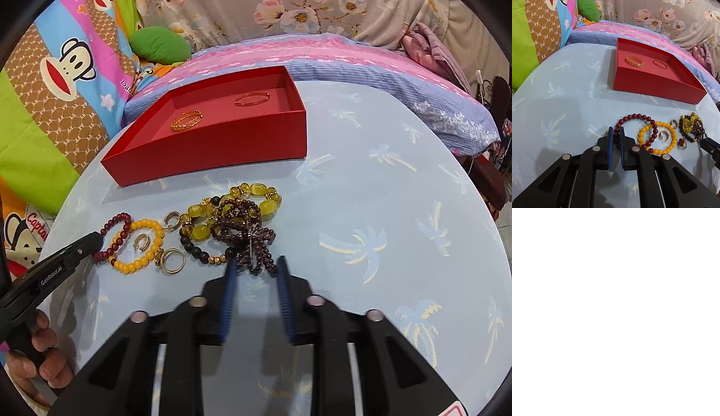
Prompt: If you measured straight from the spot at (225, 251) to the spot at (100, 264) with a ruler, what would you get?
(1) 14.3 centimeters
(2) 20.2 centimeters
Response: (1)

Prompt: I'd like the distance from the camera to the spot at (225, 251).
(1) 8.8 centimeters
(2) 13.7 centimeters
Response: (2)

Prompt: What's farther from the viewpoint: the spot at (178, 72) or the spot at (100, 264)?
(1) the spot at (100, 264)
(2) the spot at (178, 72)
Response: (2)

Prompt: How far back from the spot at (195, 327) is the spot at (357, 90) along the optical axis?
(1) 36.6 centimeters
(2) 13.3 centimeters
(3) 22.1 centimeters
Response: (3)

